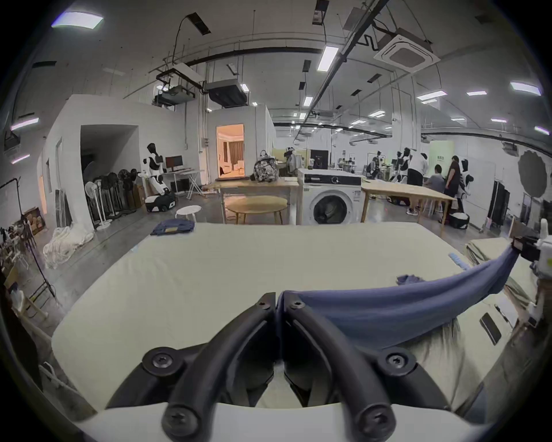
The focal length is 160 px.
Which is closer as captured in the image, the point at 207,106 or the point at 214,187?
the point at 214,187

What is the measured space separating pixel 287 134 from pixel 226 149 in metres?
3.216

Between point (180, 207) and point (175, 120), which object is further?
point (175, 120)

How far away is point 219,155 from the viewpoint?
245.11 inches

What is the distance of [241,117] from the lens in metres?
5.444

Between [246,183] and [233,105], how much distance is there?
5.536 m

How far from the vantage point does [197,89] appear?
4.269 meters

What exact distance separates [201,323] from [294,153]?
19.582 ft

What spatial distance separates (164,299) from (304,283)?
504 mm

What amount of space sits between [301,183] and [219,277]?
3.904 feet

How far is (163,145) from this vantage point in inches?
165.27

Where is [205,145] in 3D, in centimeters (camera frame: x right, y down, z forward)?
(-275.7, -298.2, 562.1)

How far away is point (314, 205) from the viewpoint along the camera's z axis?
1.558 m

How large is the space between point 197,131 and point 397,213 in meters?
6.659

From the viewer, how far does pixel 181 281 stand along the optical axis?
52.5cm

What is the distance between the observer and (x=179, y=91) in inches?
135.52

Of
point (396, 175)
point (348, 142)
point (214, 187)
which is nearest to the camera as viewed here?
point (214, 187)

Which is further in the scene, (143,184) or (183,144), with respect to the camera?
(183,144)

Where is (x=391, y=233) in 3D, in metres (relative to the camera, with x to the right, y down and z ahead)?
(0.759, 0.080, 0.908)

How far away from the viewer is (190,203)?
3.736 metres

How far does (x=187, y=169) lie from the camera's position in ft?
16.359

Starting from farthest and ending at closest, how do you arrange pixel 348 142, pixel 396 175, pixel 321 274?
pixel 348 142 → pixel 396 175 → pixel 321 274

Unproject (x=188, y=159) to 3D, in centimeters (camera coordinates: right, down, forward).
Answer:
(-326.7, -231.2, 526.5)
